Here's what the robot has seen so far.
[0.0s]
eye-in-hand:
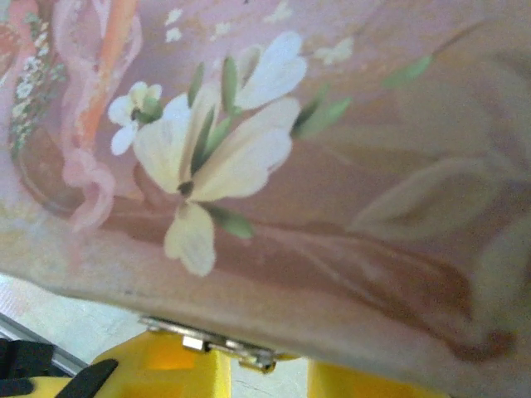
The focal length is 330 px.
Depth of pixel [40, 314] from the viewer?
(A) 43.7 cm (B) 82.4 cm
(A)

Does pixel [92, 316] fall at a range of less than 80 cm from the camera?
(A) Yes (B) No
(A)

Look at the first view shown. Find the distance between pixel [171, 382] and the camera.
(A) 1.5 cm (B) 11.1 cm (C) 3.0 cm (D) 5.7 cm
(D)

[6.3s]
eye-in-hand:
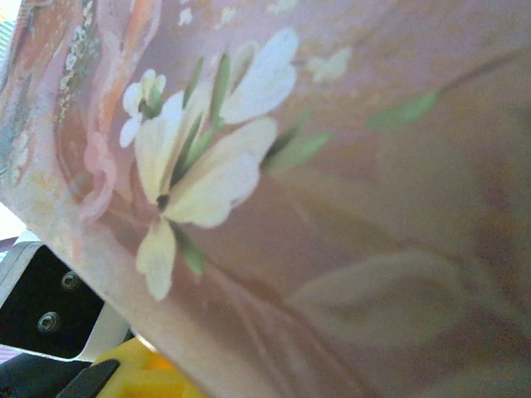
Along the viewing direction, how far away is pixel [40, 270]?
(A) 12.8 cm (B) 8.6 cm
(A)

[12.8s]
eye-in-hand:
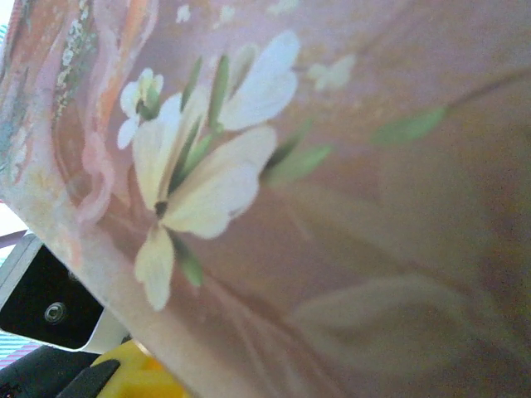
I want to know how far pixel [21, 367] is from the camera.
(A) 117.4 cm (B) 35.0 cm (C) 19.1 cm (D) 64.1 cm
(C)

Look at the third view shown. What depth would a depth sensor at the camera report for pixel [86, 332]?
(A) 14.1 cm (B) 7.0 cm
(A)

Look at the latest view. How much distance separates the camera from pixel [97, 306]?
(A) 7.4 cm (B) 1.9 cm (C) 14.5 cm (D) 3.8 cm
(C)

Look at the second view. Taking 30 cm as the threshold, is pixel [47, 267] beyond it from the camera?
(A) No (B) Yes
(A)

